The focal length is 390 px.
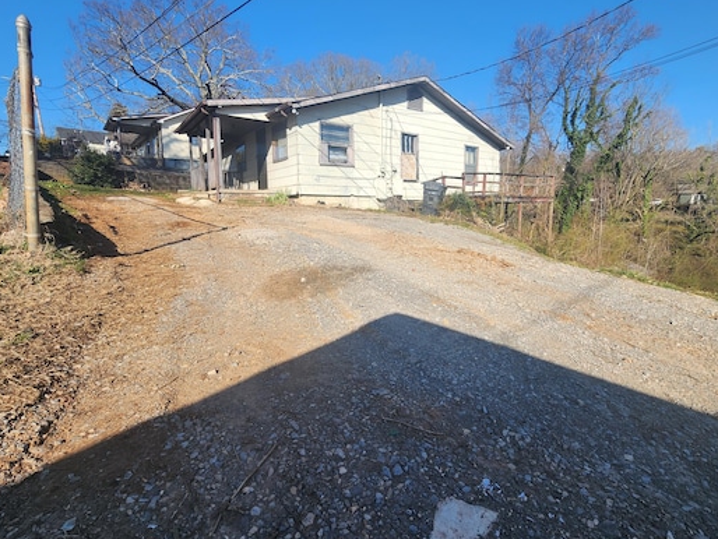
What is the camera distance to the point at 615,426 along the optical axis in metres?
2.42

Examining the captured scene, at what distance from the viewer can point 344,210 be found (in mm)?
12722

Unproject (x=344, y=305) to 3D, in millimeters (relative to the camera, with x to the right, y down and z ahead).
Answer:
(-144, 380, 4316)

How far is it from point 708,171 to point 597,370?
18348mm

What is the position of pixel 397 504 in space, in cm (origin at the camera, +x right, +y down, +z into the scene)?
(18, 107, 182)

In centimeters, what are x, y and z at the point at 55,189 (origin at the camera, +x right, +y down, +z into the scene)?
(-897, -243, 1219)

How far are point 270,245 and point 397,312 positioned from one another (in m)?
3.40

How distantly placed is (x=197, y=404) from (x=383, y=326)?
180cm

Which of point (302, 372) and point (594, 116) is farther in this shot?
point (594, 116)

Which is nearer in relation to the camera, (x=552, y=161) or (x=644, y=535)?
(x=644, y=535)

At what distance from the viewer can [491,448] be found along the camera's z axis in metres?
2.18

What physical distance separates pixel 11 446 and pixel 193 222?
289 inches

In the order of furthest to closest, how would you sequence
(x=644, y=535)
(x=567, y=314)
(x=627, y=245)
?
(x=627, y=245) > (x=567, y=314) > (x=644, y=535)

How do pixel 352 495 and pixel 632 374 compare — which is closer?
pixel 352 495

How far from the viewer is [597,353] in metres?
3.49

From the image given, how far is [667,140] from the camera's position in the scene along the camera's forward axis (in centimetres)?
1543

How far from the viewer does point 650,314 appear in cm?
478

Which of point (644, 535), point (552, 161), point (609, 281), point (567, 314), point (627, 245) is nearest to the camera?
point (644, 535)

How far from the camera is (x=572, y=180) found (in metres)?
14.4

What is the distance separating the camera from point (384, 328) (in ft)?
12.3

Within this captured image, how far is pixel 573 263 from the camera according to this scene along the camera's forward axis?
924cm

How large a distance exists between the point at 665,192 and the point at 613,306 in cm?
1479

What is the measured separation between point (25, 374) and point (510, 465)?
122 inches
